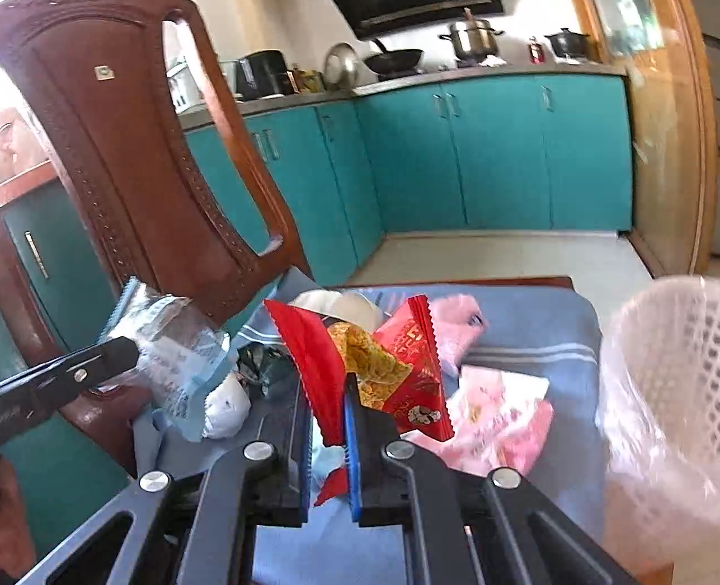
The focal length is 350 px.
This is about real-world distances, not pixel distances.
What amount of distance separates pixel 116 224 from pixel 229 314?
175 millimetres

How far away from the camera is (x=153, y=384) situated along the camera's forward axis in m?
0.168

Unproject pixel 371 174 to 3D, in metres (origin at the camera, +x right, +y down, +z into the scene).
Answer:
(0.063, -0.570, 1.611)

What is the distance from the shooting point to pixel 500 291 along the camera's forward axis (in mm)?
399

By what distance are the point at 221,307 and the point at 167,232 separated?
0.111m

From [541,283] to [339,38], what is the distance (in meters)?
1.989

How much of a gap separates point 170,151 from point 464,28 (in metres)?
1.587

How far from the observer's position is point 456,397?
0.243 metres

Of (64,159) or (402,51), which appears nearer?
(64,159)

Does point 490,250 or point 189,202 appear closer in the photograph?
point 189,202

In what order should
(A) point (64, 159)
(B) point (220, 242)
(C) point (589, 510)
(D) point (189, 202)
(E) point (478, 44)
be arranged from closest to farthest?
(C) point (589, 510) → (A) point (64, 159) → (D) point (189, 202) → (B) point (220, 242) → (E) point (478, 44)

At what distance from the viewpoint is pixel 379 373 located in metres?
0.129

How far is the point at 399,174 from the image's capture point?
1575mm

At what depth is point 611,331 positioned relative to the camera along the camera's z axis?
22.8 centimetres

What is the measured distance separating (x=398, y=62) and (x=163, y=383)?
1.733 meters

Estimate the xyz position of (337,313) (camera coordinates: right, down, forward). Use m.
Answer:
(-0.021, 0.020, 0.331)

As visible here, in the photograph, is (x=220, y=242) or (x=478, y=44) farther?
(x=478, y=44)

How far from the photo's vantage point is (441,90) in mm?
1284

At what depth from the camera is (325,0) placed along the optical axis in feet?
5.018

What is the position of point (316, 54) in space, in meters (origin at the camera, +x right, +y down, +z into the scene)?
(-0.236, -1.477, 1.753)

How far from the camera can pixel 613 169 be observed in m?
1.138

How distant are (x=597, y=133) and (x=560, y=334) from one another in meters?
1.342

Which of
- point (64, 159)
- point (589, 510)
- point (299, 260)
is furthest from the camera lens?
point (299, 260)
